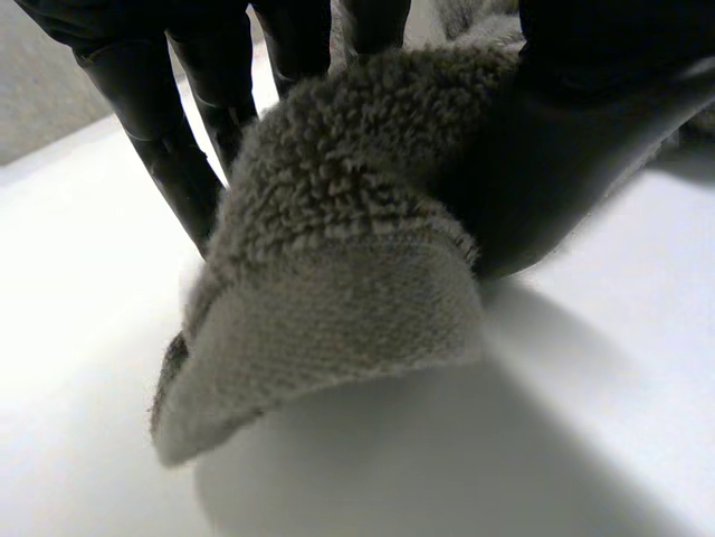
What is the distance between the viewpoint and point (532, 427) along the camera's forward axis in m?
0.187

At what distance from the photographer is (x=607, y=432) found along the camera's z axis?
0.182m

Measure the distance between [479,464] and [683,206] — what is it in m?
0.197

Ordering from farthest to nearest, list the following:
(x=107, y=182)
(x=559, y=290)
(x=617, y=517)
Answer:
(x=107, y=182), (x=559, y=290), (x=617, y=517)

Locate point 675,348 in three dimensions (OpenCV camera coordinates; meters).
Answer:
(0.146, 0.035, 0.200)

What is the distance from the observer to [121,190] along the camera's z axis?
370 mm

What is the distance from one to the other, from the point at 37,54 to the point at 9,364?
1.481ft

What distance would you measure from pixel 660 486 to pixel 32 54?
0.705m

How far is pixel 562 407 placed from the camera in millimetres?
191

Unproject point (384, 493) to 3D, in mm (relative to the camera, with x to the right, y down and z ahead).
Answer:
(11, 90, 178)

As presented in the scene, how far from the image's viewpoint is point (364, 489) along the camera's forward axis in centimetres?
18.0

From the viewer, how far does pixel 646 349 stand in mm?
202

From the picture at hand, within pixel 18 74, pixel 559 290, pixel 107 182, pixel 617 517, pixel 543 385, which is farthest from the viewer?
pixel 18 74

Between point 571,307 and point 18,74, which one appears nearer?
point 571,307

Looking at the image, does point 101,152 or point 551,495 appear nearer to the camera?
point 551,495

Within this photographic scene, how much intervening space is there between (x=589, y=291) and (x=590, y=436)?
0.257 feet

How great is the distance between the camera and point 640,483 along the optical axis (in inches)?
6.59

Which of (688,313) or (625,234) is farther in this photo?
(625,234)

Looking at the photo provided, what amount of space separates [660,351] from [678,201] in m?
0.108

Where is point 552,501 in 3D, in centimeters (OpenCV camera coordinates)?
(7.5, 8.9, 16.8)

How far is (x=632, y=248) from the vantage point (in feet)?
0.789

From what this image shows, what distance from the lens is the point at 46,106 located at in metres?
0.548
